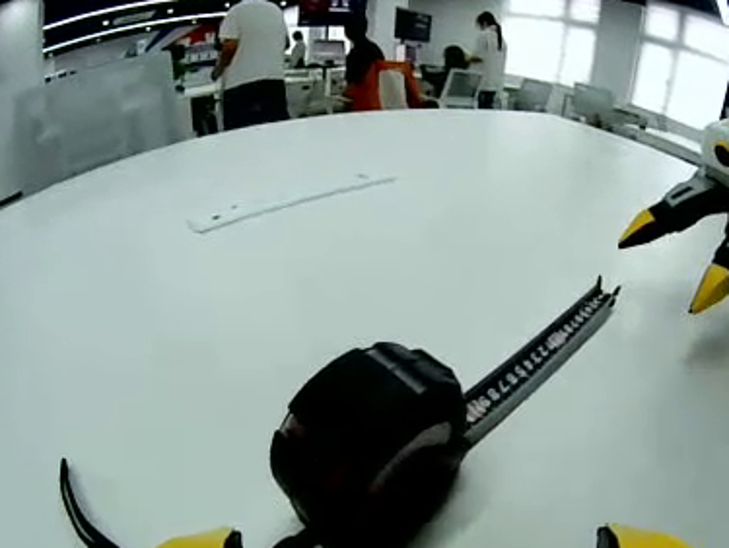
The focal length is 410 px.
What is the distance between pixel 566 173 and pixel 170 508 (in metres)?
0.800

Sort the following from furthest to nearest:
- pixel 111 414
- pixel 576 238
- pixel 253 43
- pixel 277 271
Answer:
pixel 253 43, pixel 576 238, pixel 277 271, pixel 111 414

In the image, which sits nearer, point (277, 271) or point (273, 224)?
point (277, 271)

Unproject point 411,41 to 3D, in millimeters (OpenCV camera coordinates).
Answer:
(487, -3202, 4990)

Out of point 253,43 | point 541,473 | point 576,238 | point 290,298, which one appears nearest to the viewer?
point 541,473

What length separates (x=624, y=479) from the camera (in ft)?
0.583

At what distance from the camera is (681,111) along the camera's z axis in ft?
12.978

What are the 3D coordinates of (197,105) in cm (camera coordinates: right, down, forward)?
(-170.0, -168.2, 362.3)

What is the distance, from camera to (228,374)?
263 mm

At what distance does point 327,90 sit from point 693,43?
475.1 cm

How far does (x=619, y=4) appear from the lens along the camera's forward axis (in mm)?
4164

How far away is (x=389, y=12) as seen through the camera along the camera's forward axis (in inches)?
237.29

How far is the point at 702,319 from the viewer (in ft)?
1.019

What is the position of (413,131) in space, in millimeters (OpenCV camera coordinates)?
(106, -349, 956)

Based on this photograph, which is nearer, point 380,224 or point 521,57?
point 380,224

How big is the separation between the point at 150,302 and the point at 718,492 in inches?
18.10

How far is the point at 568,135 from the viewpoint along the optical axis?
3.852ft

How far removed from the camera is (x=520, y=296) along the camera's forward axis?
0.338 metres

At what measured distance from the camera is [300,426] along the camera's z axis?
0.140 metres

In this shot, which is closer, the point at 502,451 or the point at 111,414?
the point at 502,451

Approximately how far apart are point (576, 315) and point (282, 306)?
0.236 m

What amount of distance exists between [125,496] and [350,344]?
0.182 metres

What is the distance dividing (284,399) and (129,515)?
0.399 ft
